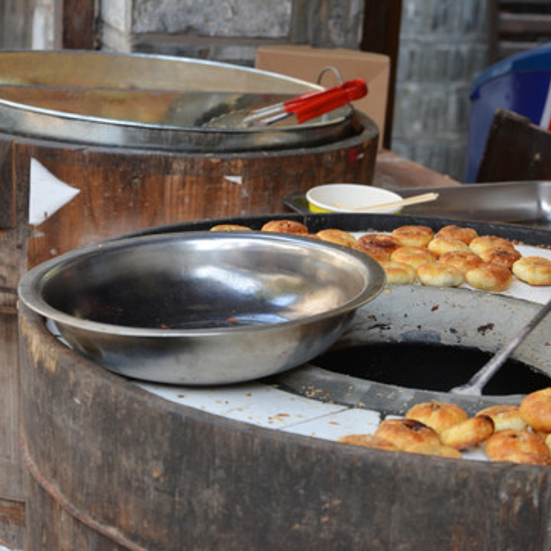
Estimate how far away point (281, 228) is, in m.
2.265
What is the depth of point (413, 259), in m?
2.260
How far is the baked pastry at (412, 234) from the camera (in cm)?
234.7
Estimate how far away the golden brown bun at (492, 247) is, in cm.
234.1
